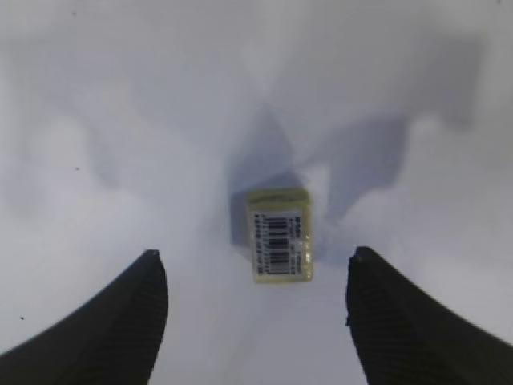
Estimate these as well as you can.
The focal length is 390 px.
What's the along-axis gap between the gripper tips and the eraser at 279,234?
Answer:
1.6 cm
